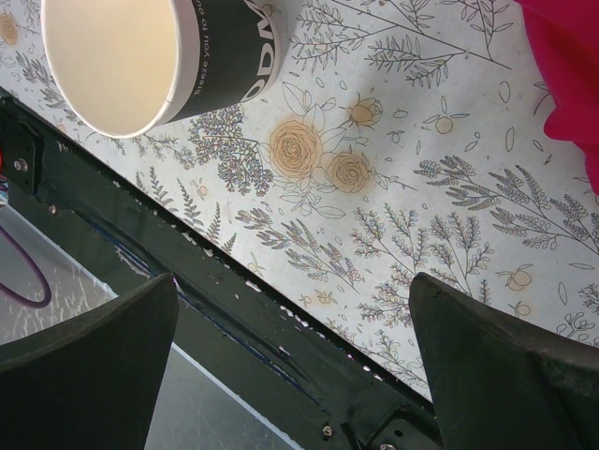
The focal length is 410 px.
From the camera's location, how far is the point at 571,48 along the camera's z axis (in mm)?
176

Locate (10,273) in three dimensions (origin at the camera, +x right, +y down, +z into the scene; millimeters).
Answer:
(-378, 63, 519)

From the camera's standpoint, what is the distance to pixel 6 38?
38.3 centimetres

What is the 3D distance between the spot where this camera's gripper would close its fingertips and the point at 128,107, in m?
0.116

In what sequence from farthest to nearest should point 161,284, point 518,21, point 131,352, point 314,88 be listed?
point 314,88 > point 518,21 > point 161,284 > point 131,352

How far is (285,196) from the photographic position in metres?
0.292

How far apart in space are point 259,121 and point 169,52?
0.117 meters

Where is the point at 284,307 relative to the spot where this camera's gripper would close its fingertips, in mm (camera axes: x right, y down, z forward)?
(-10, 46, 176)

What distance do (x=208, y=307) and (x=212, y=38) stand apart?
24.4 centimetres

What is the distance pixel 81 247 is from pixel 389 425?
0.346 m

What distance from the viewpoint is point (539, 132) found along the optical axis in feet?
0.688

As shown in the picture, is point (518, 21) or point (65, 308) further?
point (65, 308)

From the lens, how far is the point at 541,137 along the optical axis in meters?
0.210

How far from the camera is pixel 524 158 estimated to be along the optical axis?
8.51 inches

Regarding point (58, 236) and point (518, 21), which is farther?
point (58, 236)

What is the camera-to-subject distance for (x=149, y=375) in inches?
4.65

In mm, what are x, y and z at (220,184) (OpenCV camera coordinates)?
(-62, -32, 316)

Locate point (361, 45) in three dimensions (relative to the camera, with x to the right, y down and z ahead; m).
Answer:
(0.036, -0.105, 0.237)

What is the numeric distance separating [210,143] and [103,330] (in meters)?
0.235

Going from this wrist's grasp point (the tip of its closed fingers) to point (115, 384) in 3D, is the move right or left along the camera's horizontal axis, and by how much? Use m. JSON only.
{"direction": "left", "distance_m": 0.042}

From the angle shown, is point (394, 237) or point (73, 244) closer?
point (394, 237)

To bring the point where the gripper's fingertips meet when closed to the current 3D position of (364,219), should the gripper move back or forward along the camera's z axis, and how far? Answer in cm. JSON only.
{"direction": "forward", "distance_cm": 12.0}

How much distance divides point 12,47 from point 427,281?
0.445m

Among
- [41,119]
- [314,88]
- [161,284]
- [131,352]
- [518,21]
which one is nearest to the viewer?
[131,352]

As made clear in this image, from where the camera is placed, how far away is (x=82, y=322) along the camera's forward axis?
3.73 inches

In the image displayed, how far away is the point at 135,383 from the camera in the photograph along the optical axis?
10.8cm

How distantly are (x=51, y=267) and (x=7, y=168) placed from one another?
0.119 metres
